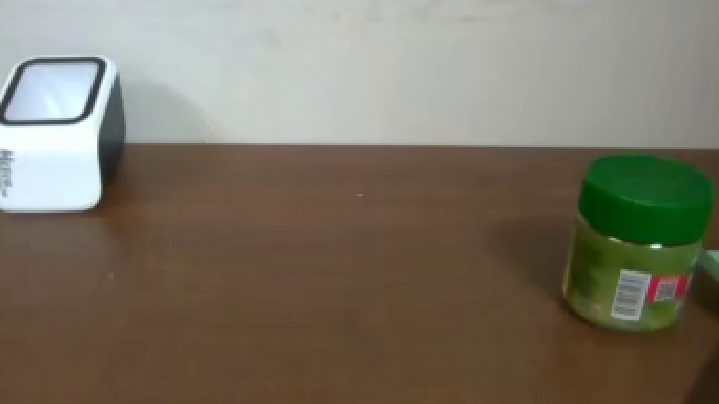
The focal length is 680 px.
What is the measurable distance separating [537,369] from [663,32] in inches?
14.00

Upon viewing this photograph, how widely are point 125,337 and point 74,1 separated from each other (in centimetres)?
33.7

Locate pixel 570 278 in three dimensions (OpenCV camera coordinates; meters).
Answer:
(0.124, 0.046, 0.407)

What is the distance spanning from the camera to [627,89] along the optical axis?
610 mm

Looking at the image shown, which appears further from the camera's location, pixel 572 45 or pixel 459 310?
pixel 572 45

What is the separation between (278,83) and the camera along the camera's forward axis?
613mm

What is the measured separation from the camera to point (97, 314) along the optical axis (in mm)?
406

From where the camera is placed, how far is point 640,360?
37.5cm

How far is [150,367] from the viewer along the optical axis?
364 mm

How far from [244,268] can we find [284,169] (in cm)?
15.4

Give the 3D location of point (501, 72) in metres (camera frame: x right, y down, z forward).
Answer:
(0.123, -0.112, 0.606)

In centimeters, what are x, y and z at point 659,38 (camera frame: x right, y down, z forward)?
(25.2, -13.7, 58.9)

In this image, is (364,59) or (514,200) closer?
(514,200)

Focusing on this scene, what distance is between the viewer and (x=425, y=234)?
19.43 inches

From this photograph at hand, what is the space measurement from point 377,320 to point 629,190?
15.7 centimetres

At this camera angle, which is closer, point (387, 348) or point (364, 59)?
point (387, 348)

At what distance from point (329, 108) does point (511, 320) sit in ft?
0.962

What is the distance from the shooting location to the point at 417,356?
1.233 ft

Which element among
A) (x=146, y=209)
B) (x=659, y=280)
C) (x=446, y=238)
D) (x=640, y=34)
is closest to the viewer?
(x=659, y=280)

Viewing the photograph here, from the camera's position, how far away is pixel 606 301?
1.267ft

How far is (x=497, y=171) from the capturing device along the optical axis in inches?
23.19

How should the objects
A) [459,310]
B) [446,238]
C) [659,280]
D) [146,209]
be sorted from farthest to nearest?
1. [146,209]
2. [446,238]
3. [459,310]
4. [659,280]

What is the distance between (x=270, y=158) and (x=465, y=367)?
30.5 centimetres
